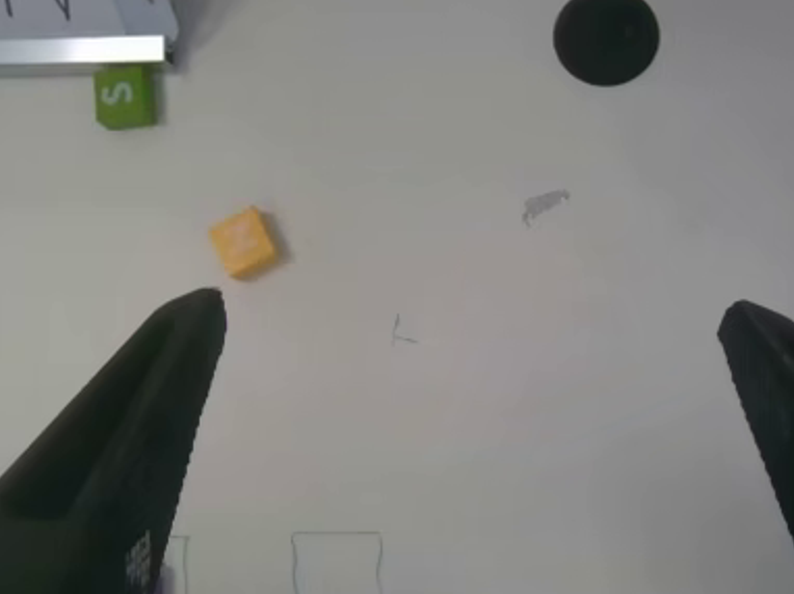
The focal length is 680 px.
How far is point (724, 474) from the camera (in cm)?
35.9
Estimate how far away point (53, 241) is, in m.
0.393
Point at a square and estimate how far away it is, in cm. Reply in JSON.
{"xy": [337, 555], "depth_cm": 36.9}
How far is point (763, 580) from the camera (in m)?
0.353
